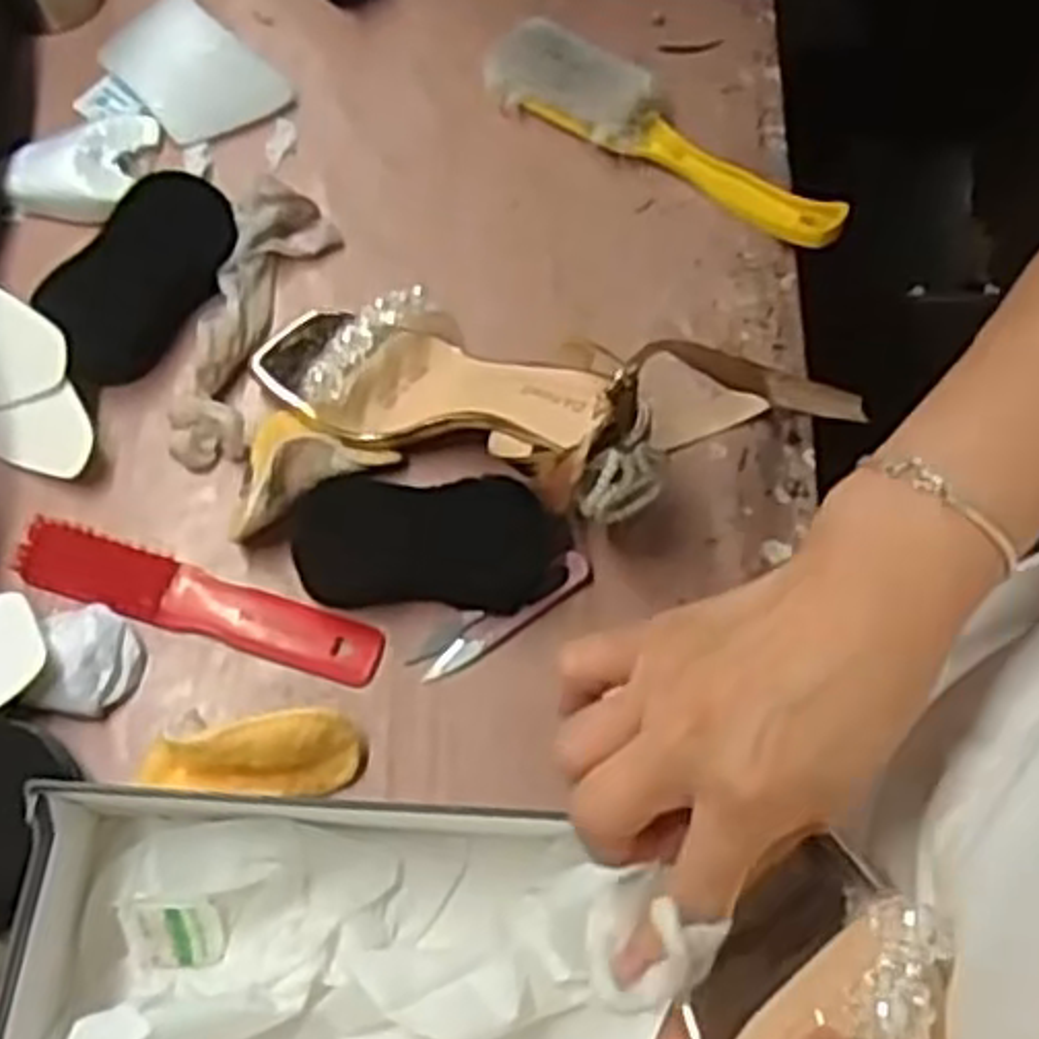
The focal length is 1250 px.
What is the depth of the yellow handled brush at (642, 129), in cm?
73.3
